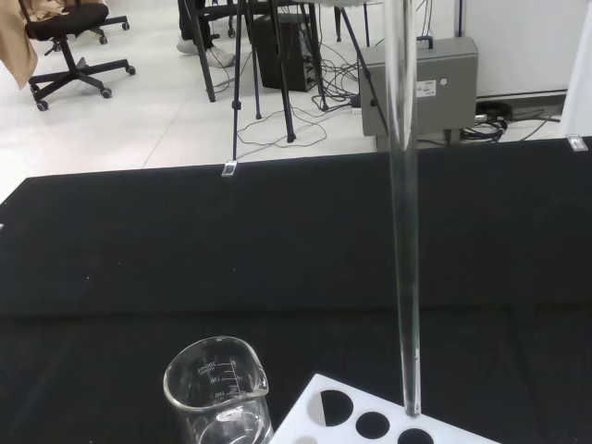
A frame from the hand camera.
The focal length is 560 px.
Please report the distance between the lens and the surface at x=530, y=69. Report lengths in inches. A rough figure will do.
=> 96 in.
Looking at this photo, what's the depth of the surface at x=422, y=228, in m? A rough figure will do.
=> 0.68 m.
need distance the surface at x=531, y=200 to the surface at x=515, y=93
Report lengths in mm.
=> 1982 mm.
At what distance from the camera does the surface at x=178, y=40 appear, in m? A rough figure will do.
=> 4.16 m.
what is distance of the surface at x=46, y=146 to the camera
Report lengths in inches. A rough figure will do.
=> 113 in.
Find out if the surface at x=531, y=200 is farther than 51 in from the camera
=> Nope.
